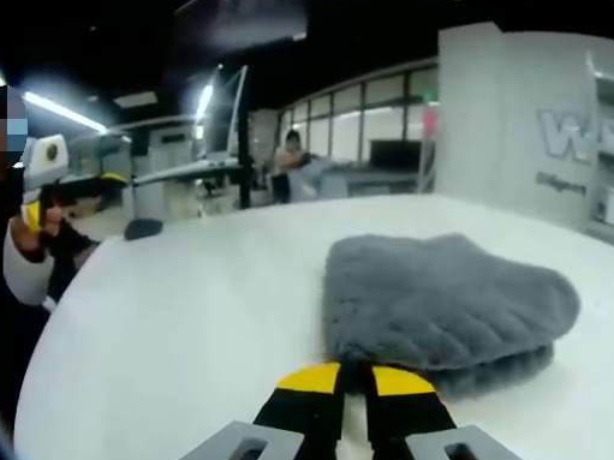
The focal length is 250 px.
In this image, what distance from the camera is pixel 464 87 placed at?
6.520 ft

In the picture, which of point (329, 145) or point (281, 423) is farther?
point (329, 145)

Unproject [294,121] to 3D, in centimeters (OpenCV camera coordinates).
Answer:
(-35.0, -256.2, 569.3)

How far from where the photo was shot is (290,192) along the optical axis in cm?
279.7

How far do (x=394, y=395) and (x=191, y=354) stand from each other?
15.7 cm

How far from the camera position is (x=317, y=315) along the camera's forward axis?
0.713 ft

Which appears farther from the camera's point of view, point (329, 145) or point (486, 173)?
point (329, 145)

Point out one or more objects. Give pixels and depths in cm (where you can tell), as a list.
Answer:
- grey fluffy folded towel (446, 310)
- white table (164, 322): 20.2 cm

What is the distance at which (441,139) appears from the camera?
2.347 meters

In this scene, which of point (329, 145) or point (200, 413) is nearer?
point (200, 413)

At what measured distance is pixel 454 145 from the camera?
2245mm

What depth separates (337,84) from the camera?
4.370 metres

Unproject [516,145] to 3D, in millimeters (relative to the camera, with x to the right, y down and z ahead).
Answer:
(1952, -876, 1750)

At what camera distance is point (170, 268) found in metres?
0.319

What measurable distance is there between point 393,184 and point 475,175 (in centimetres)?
87.4

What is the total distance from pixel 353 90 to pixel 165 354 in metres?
5.064

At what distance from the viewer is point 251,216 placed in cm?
58.9

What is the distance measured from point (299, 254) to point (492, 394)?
0.293 metres
